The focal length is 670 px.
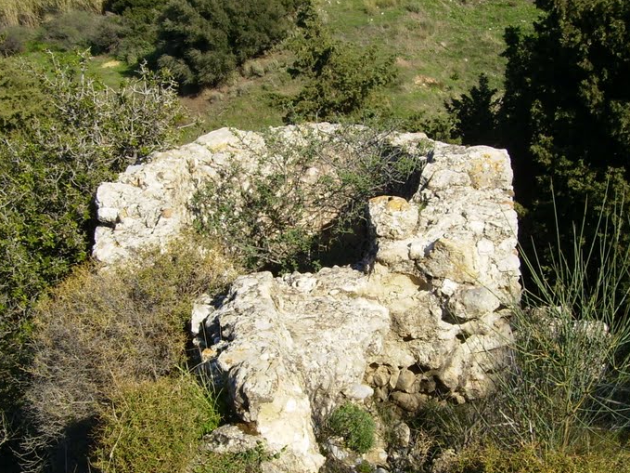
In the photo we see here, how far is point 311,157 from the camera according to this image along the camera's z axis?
26.4 feet

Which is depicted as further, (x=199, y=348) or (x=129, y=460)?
(x=199, y=348)

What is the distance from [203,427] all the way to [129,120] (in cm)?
565

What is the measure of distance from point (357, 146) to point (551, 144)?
102 inches

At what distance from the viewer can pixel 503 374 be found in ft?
15.9

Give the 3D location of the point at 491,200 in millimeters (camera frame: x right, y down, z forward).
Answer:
(1798, -364, 6846)

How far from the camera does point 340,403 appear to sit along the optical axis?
18.4 ft

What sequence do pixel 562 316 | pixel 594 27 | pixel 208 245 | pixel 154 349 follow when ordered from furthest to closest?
pixel 594 27 > pixel 208 245 > pixel 154 349 > pixel 562 316

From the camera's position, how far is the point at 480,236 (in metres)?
6.40

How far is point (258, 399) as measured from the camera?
4.56 m

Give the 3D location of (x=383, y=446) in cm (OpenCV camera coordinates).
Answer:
(59, 181, 566)

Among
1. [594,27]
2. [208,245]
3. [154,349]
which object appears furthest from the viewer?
[594,27]

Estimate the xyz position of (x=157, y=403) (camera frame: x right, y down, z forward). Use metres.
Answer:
(-1.04, 1.11, 4.36)

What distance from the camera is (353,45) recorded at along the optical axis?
1326 cm

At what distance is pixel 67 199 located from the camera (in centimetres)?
818

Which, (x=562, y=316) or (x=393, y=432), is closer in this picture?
(x=562, y=316)

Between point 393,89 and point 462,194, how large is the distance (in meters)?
12.3

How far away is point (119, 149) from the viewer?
29.6ft

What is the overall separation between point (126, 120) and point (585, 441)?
283 inches

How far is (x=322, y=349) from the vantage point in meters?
5.49

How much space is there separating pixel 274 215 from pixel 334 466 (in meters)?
3.56

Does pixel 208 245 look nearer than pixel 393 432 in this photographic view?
No

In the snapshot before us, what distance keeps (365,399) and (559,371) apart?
7.20ft
